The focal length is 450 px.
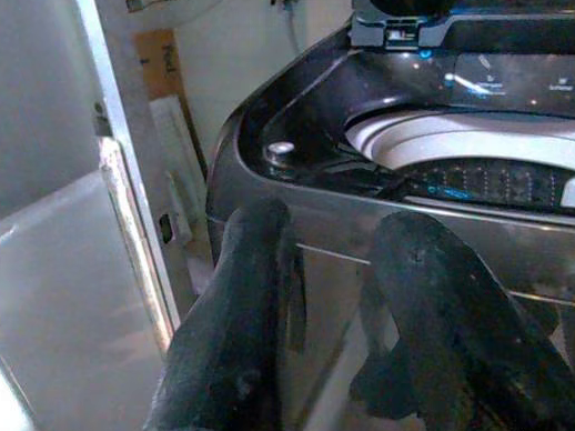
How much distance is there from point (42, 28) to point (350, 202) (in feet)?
0.832

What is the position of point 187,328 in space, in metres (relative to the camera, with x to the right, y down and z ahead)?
(-0.014, 0.016, 0.065)

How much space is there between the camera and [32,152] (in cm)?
32.9

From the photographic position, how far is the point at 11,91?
12.20 inches

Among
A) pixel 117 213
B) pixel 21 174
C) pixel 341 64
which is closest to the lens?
pixel 21 174

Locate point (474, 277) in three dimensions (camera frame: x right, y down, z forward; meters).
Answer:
(0.030, 0.010, 0.070)

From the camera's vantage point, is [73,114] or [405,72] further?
[405,72]

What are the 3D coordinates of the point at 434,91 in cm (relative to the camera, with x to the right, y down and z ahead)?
(21.9, -18.5, 65.2)

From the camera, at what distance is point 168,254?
1.424ft

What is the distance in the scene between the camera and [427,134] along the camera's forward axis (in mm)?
659

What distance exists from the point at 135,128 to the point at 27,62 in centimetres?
9.0

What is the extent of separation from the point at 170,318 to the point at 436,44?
0.510m

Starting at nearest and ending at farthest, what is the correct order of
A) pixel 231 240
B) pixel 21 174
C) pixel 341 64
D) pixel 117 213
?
pixel 231 240 < pixel 21 174 < pixel 117 213 < pixel 341 64

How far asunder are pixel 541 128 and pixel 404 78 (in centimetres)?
20.6

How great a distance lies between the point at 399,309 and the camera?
8.3 centimetres

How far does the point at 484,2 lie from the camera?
57.9cm

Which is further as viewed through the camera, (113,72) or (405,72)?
(405,72)

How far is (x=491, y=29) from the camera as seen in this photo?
59.5 cm

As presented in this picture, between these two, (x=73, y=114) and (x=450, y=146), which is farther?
(x=450, y=146)

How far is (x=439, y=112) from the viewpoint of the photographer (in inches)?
25.48

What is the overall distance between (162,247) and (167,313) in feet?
0.240

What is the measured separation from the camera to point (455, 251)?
0.077m

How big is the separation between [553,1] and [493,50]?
90 mm
